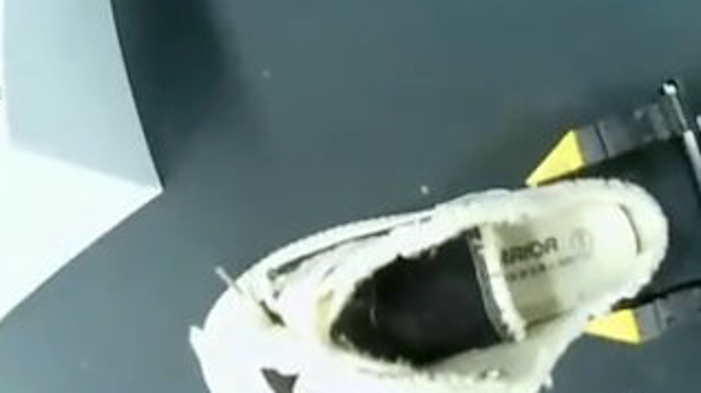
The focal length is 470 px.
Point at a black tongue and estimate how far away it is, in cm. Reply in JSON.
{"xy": [419, 314], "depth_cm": 21.0}
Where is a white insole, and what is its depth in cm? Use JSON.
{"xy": [565, 261], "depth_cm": 24.5}
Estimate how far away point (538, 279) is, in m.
0.247
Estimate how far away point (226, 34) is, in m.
0.291
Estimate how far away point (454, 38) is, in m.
0.281
